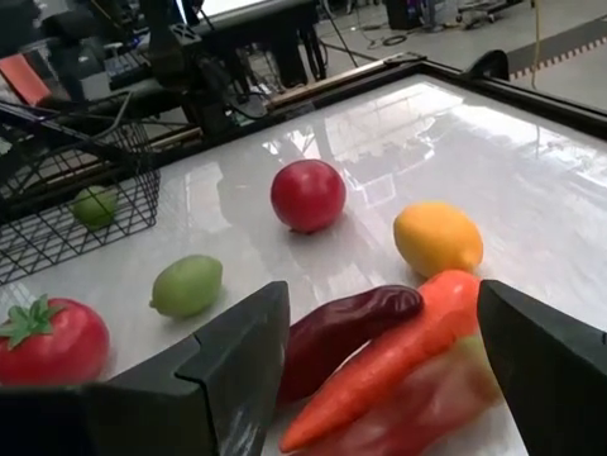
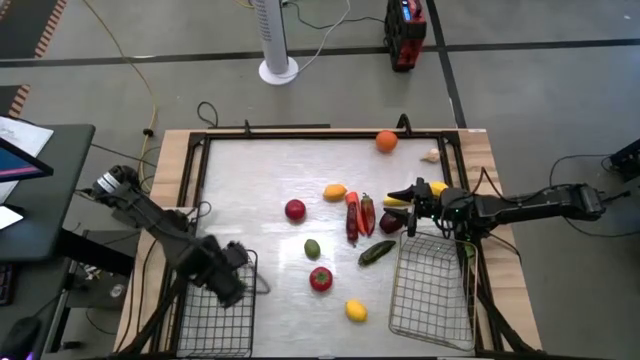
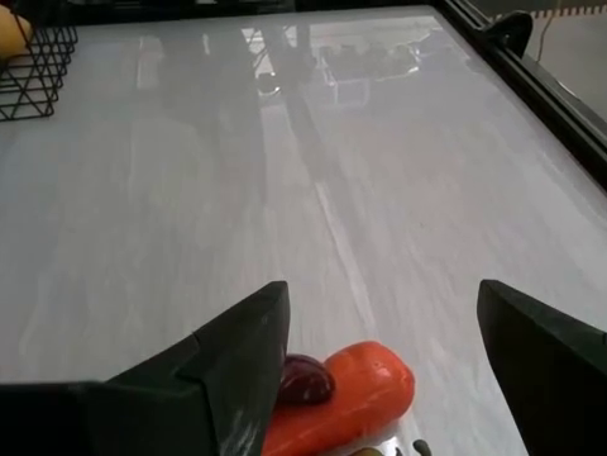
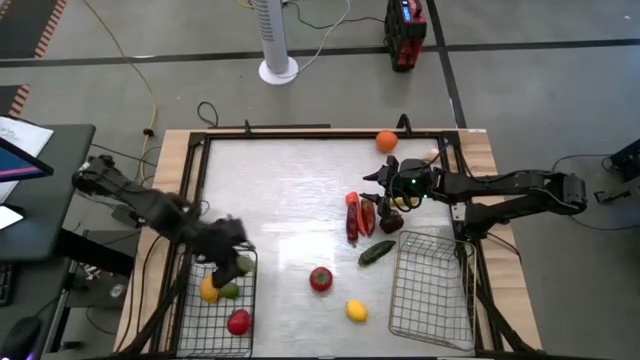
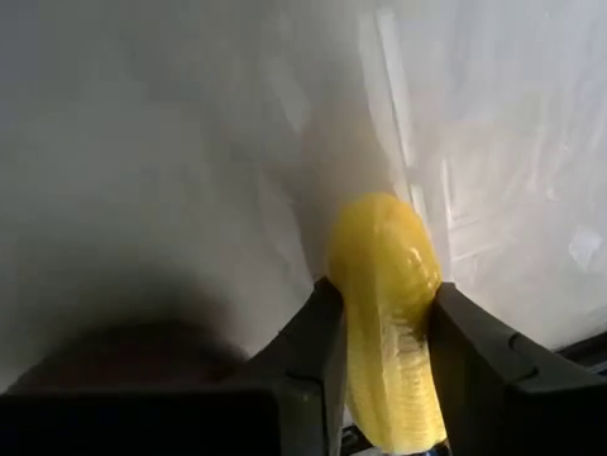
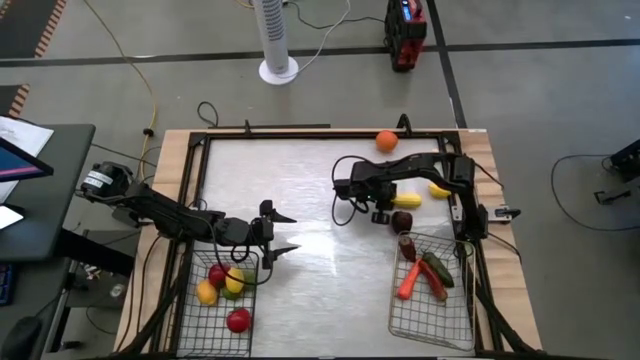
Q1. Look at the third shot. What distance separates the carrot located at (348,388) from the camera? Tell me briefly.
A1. Depth: 191 mm.

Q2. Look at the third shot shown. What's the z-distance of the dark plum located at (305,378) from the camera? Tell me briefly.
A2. Maybe 183 mm.

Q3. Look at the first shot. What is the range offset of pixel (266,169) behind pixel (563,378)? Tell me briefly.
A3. 495 mm, approximately.

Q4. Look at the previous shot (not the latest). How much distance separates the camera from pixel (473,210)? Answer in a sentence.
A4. That's 118 mm.

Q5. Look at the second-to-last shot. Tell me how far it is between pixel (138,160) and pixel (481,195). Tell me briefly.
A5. Roughly 88 mm in a straight line.

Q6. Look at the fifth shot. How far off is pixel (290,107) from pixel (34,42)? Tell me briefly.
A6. Straight line: 41 mm.

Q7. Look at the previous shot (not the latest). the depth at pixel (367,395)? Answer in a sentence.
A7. Pixel (367,395) sits about 101 mm away.

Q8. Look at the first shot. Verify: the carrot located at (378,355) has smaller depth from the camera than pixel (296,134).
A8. yes

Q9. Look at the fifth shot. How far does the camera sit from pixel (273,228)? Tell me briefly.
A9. 106 mm, roughly.

